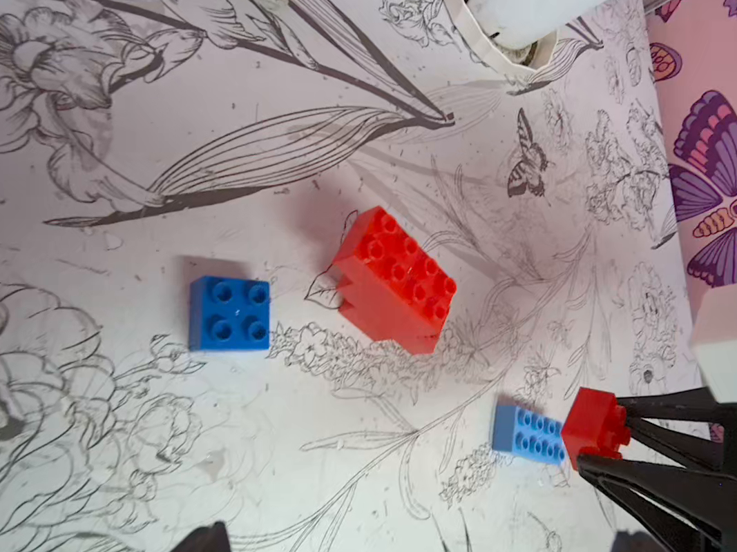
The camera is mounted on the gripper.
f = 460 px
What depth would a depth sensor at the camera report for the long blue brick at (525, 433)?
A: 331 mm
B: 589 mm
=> A
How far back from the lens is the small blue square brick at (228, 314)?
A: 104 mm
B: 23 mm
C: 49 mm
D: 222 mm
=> D
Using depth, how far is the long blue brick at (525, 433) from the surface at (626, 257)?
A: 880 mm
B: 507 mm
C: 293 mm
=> C
